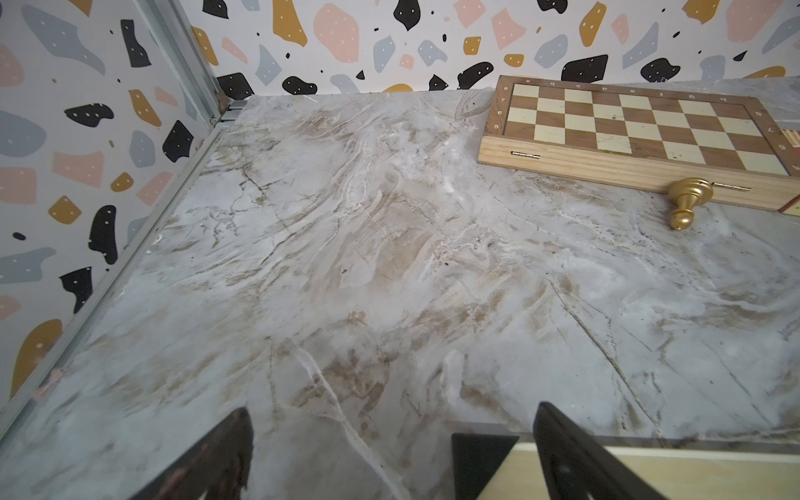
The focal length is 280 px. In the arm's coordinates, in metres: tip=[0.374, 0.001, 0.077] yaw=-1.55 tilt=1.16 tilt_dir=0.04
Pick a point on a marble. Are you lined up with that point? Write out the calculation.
Marble: at (381, 290)
Where the gripper would land if lowered straight down: (401, 449)
Gap right in the image ~ -0.012 m
Gap up in the image ~ 0.090 m
Image right, in the arm's axes = (cos(yaw), sin(yaw)) = (cos(-1.55), sin(-1.55)) = (0.021, -1.000)
Image up, in the arm's axes = (-sin(yaw), cos(yaw)) = (1.000, 0.021)
Move = gap right * image right + gap up * image up = -0.012 * (0.021, -1.000) + 0.090 * (1.000, 0.021) = (0.090, 0.014) m
New position = tip + move = (0.374, 0.001) + (0.090, 0.014) = (0.464, 0.015) m
Distance to move = sqrt(0.090**2 + 0.014**2) = 0.091 m
Lined up (within 0.02 m)? 0.091 >= 0.02, so no
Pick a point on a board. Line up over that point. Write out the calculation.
Board: at (609, 134)
Where the gripper would land if lowered straight down: (401, 449)
Gap right in the image ~ 0.187 m
Gap up in the image ~ 0.215 m
Image right, in the arm's axes = (cos(yaw), sin(yaw)) = (cos(-1.55), sin(-1.55)) = (0.021, -1.000)
Image up, in the arm's axes = (-sin(yaw), cos(yaw)) = (1.000, 0.021)
Move = gap right * image right + gap up * image up = 0.187 * (0.021, -1.000) + 0.215 * (1.000, 0.021) = (0.219, -0.182) m
New position = tip + move = (0.374, 0.001) + (0.219, -0.182) = (0.593, -0.181) m
Distance to move = sqrt(0.219**2 + (-0.182)**2) = 0.285 m
Lined up before moving (within 0.02 m)? 0.285 >= 0.02, so no
